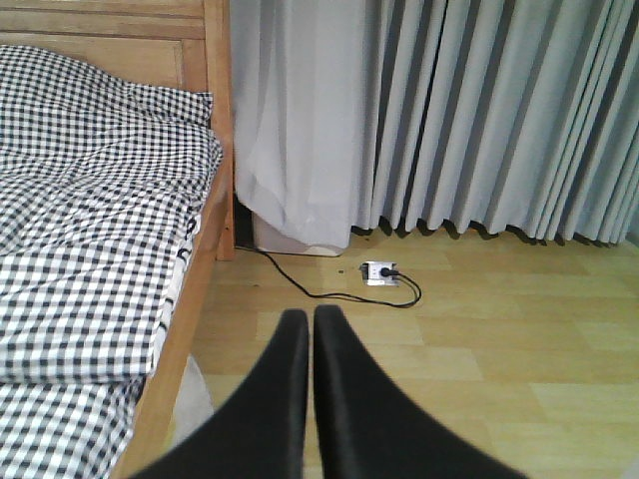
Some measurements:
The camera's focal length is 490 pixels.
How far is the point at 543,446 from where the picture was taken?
about 1.19 m
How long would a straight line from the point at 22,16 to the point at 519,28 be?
about 1.45 m
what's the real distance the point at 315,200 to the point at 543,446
about 0.95 m
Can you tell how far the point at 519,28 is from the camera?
about 1.57 m
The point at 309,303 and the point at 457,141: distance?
about 0.79 m
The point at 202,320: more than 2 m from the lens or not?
nope
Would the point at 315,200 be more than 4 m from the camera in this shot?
nope
